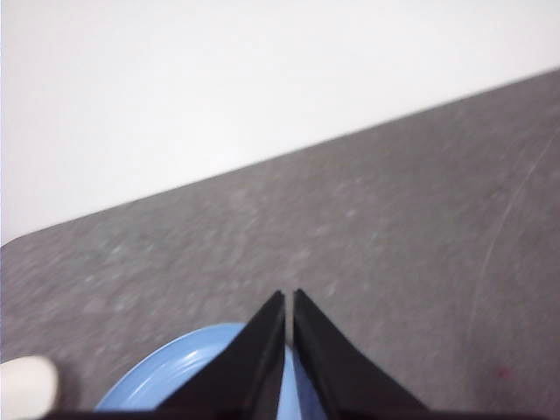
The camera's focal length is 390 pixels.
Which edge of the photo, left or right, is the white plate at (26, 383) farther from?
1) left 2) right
2
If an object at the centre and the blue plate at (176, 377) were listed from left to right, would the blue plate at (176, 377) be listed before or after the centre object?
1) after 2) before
2
